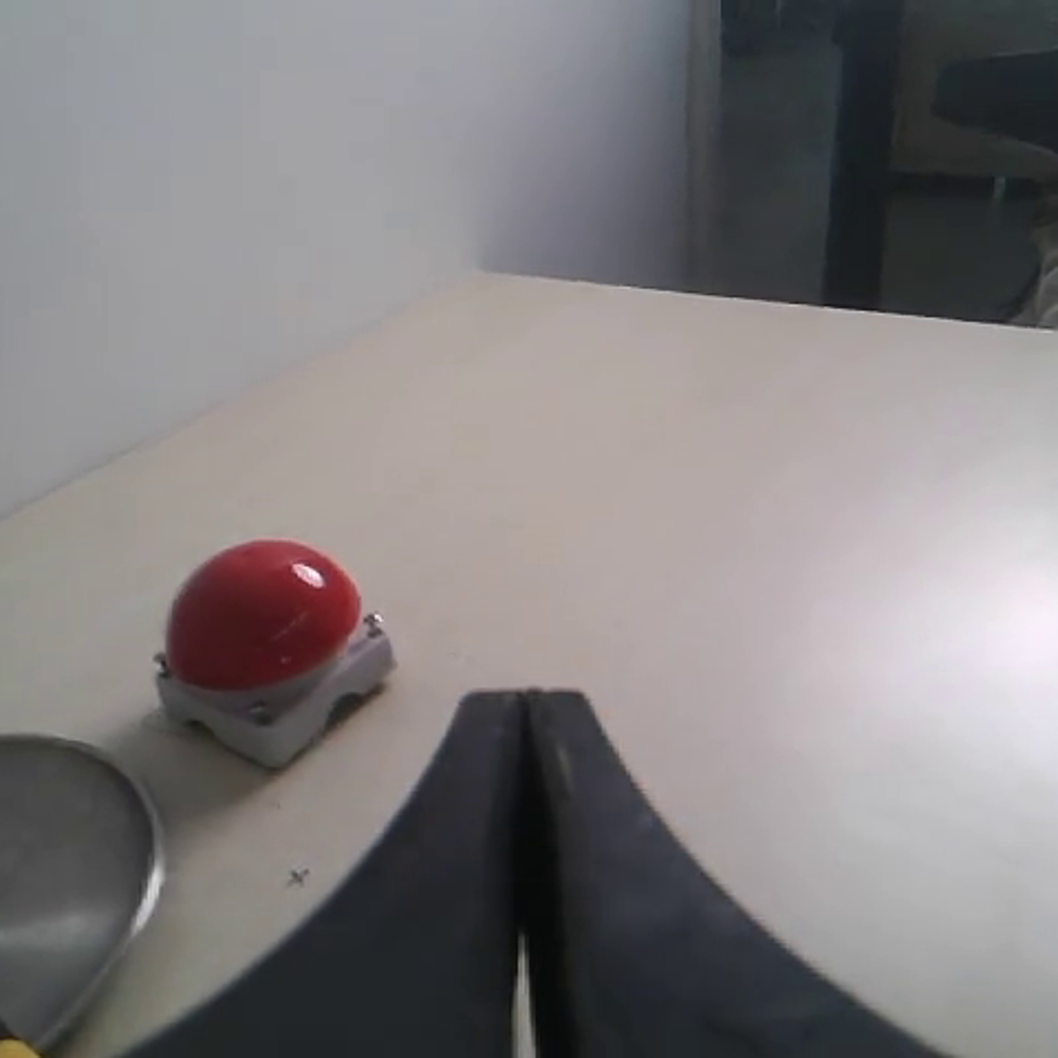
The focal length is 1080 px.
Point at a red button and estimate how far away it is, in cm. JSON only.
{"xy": [272, 607], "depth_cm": 49.2}
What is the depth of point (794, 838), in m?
0.427
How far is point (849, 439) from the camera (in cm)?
73.9
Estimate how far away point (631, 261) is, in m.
1.465
